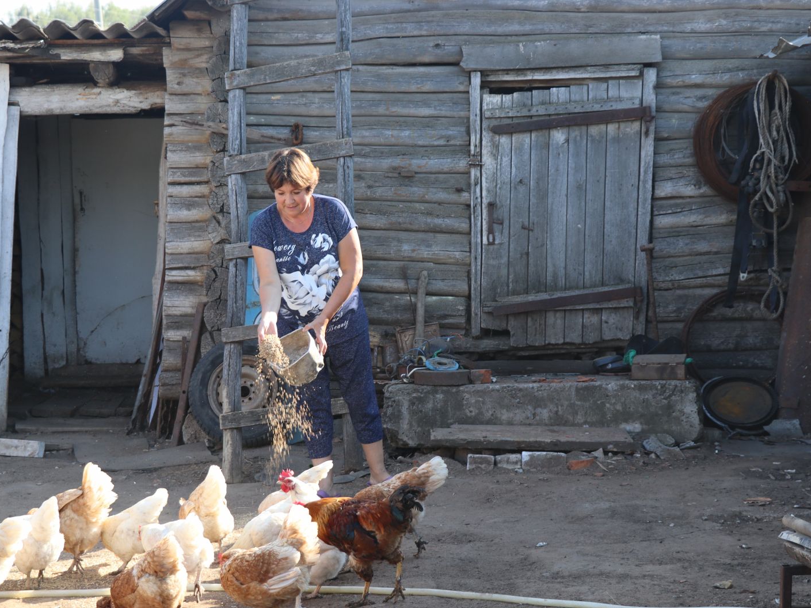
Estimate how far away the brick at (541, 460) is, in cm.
713.3
